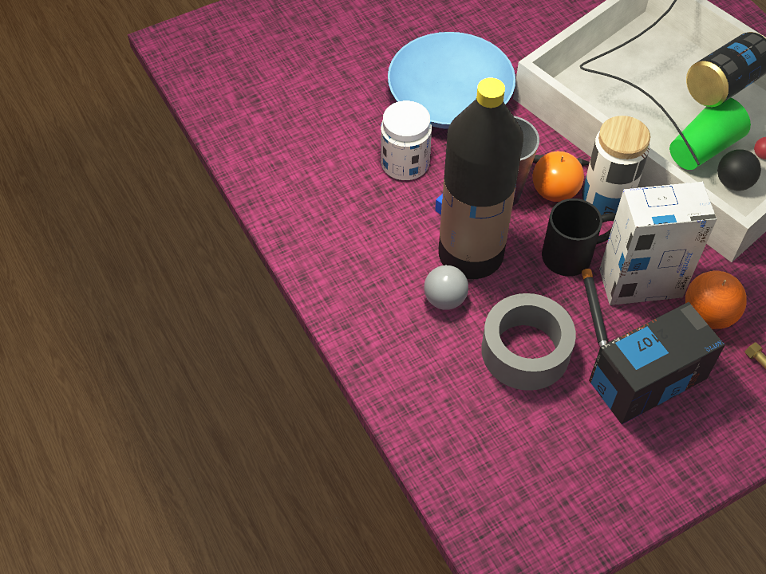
which one closer to camera, the box at (x=655, y=362) or the can at (x=728, y=69)? Use a full sentence.
=> Depth-wise, of the box at (x=655, y=362) and the can at (x=728, y=69), the nearer is the box.
Which is at less depth: the ball at (x=739, y=170) or the spot at pixel (x=186, y=292)? Use a full sentence.
=> The ball at (x=739, y=170) and the spot at pixel (x=186, y=292) differ in depth, and the closer of them is the ball at (x=739, y=170).
From the camera, how far is the spot at pixel (x=723, y=277) (meters)? Use a full sentence.
=> The camera sees the spot at pixel (x=723, y=277) at a depth of 1.32 m.
If you stretched a string from the ball at (x=739, y=170) straight to the can at (x=728, y=69), how long would it be (meters)? Use a full sentence.
=> The distance of the ball at (x=739, y=170) from the can at (x=728, y=69) is about 0.14 m.
Let me check the distance from the spot at pixel (x=186, y=292) to the box at (x=655, y=362). [meters] Use a full sentence.
=> A string stretched from the spot at pixel (x=186, y=292) to the box at (x=655, y=362) would measure 1.44 m.
How far off is the spot at pixel (x=436, y=210) from whoever took this picture (meters)? Use a full sentence.
=> In camera coordinates, the spot at pixel (x=436, y=210) has a depth of 1.45 m.
how far between the spot at pixel (x=708, y=88) and the spot at pixel (x=726, y=235)
[meters] Use a full sentence.
=> The distance from the spot at pixel (x=708, y=88) to the spot at pixel (x=726, y=235) is 0.21 m.
